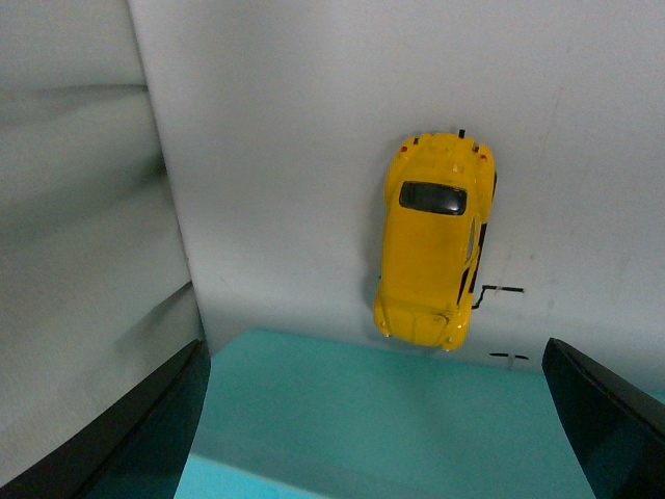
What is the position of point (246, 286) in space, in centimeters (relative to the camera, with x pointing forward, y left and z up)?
(26.7, 5.5, -2.0)

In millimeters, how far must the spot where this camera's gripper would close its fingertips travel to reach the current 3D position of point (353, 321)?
148

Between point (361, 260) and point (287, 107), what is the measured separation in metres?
0.088

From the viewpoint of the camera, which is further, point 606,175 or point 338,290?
point 338,290

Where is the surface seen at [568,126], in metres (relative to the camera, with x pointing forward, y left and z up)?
(0.170, -0.098, 0.053)

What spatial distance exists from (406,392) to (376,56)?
161 mm

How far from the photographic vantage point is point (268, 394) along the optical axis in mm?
213

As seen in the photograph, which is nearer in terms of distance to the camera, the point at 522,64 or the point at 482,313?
the point at 522,64

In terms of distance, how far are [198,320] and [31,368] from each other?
5.15 inches

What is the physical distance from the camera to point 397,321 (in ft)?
0.670

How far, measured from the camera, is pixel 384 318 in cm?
21.0

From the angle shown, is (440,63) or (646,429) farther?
(440,63)

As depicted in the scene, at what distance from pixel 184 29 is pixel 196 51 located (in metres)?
0.012

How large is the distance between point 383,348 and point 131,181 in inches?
6.75

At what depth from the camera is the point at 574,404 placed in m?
0.088

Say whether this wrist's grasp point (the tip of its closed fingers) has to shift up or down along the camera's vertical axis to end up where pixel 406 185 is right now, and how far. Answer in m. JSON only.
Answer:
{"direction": "up", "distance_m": 0.050}

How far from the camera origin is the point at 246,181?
0.234 metres

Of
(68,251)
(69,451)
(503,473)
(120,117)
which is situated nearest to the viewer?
(69,451)

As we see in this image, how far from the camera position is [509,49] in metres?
0.166

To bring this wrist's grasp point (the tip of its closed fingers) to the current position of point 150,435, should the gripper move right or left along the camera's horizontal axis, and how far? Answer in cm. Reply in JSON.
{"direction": "left", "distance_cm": 4.1}

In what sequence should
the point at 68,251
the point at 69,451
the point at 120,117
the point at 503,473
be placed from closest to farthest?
the point at 69,451, the point at 503,473, the point at 68,251, the point at 120,117

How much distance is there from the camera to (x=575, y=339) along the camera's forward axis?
20.6cm

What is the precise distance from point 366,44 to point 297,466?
0.184 metres

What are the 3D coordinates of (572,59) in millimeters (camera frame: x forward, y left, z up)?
(160, -94, 76)

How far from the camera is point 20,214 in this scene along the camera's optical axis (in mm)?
167

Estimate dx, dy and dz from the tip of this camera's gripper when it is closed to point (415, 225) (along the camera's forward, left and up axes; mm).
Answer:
(68, -25, 34)

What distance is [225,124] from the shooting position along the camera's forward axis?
0.223 meters
